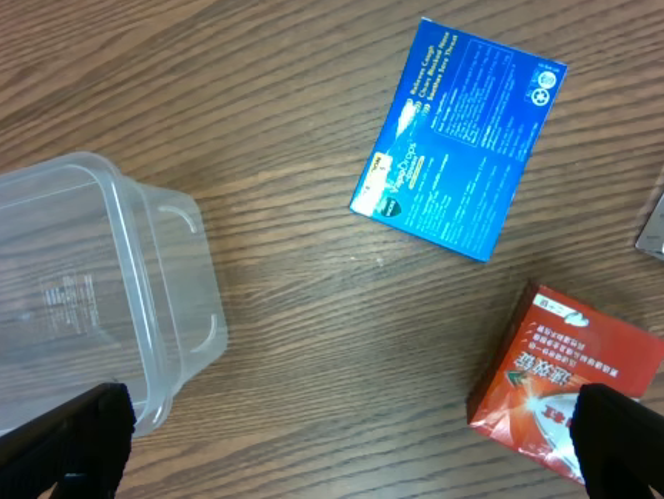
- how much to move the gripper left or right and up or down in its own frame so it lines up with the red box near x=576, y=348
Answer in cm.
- 11.9cm right / 7.9cm down.
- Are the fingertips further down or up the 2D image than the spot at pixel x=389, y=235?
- Down.
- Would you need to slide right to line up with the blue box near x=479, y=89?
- yes
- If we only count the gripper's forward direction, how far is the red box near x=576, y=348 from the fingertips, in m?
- Approx. 0.123m.
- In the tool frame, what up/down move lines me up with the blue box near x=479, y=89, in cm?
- 4.2cm up.
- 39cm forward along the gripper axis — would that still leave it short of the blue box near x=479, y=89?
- no
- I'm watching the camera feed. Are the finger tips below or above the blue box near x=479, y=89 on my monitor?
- Below.
